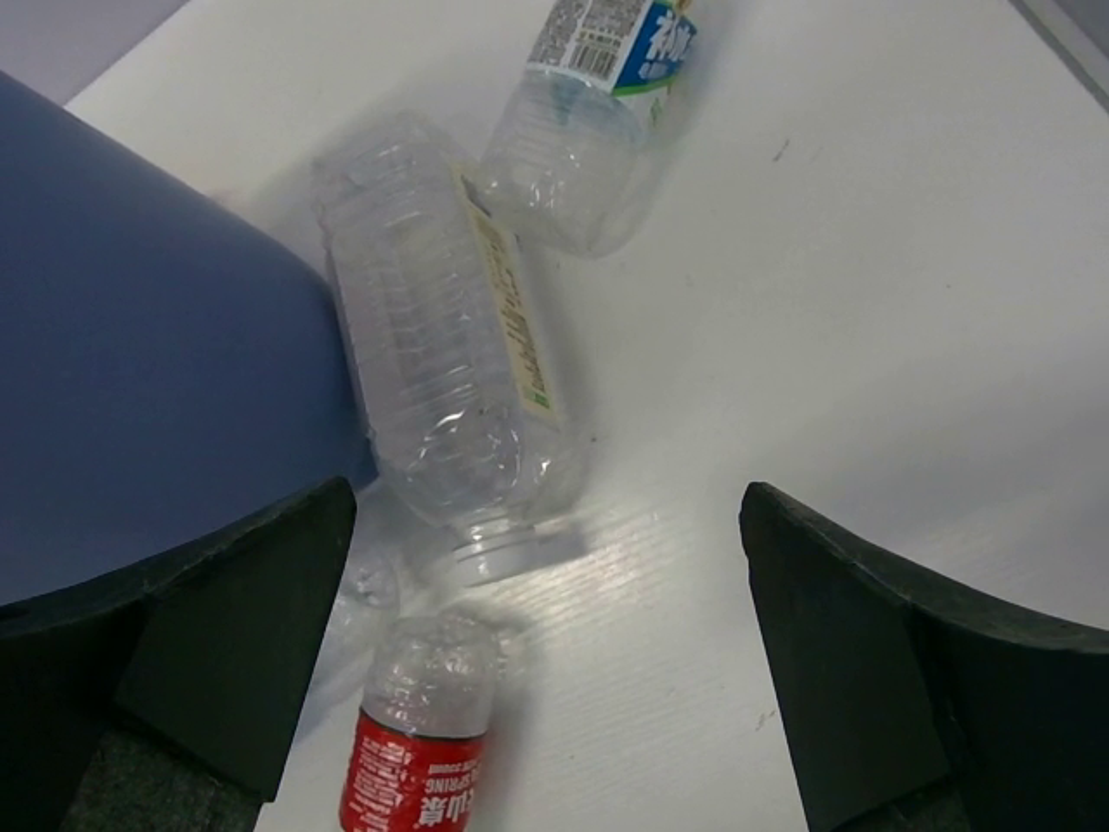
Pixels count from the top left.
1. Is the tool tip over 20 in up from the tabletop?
no
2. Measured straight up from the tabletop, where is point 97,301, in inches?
Its height is 7.5 in.
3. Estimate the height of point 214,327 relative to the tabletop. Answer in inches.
Its height is 5.5 in.
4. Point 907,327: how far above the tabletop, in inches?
Its height is 0.0 in.
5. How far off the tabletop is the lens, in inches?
The camera is at 13.4 in.
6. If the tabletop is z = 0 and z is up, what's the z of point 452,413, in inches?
It's 2.6 in up.
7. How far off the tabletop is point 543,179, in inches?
It's 1.6 in up.
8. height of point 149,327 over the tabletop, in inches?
It's 6.7 in up.
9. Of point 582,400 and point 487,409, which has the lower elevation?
It's point 582,400.
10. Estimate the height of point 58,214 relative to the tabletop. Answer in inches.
It's 8.0 in up.
